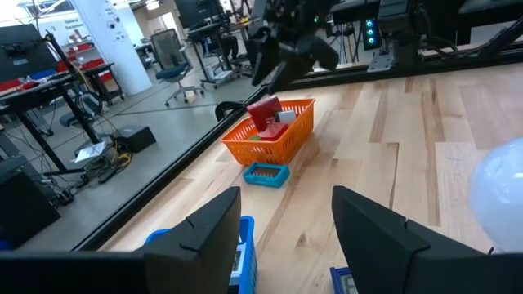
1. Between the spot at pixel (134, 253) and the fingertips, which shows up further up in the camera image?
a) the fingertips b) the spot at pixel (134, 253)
a
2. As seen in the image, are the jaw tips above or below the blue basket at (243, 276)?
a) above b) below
a
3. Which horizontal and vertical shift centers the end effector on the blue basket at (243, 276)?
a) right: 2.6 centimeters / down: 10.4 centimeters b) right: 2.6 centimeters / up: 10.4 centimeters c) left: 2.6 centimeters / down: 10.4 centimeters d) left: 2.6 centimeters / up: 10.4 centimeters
c
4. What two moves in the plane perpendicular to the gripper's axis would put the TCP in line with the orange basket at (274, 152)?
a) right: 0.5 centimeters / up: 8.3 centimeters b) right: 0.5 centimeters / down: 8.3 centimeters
b
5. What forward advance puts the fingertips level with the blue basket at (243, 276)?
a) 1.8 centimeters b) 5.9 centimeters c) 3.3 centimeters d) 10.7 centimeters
b
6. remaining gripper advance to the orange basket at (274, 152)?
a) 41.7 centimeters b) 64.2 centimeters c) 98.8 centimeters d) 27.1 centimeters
d
